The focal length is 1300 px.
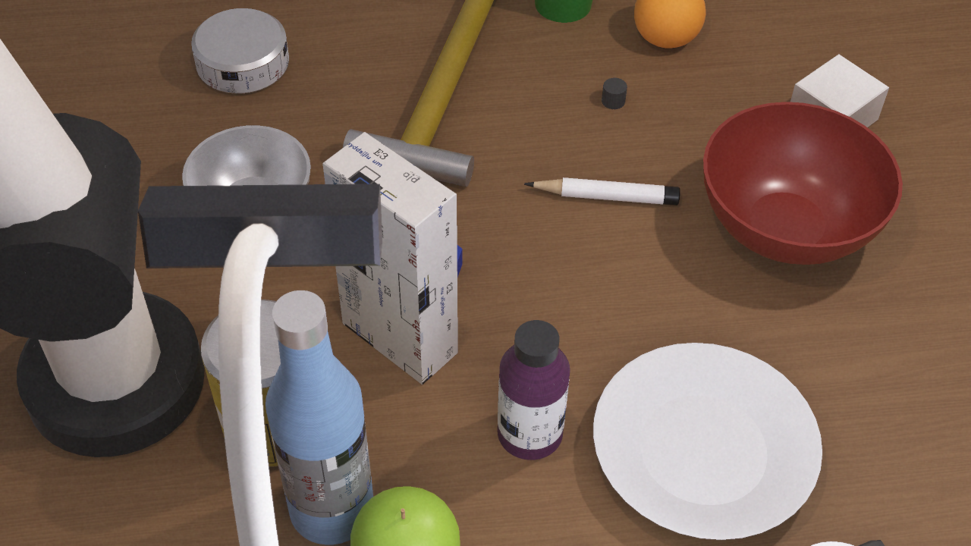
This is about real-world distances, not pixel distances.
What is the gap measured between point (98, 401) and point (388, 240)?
9.67 inches

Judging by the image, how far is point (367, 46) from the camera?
47.96 inches

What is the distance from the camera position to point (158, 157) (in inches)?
44.35

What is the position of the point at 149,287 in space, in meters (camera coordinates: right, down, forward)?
(-0.269, 0.012, 1.038)

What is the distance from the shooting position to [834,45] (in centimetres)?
122.7

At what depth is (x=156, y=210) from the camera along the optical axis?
1.600ft

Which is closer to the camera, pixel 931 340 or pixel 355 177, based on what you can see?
pixel 355 177

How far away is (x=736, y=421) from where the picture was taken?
0.96 metres

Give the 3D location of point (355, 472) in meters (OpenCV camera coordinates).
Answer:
(-0.085, 0.129, 0.843)

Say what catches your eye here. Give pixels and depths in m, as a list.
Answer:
- plate (708,440): 0.951 m
- bottle (316,425): 0.786 m

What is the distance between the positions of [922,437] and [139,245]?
0.63 meters

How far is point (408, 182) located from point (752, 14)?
0.53 meters

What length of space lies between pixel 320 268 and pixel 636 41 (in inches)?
15.46

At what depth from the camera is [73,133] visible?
2.713 feet

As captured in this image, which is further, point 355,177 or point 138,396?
point 138,396

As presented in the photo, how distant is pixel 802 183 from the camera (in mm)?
1107

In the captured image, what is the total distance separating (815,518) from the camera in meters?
0.92

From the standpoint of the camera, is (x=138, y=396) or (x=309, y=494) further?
(x=138, y=396)
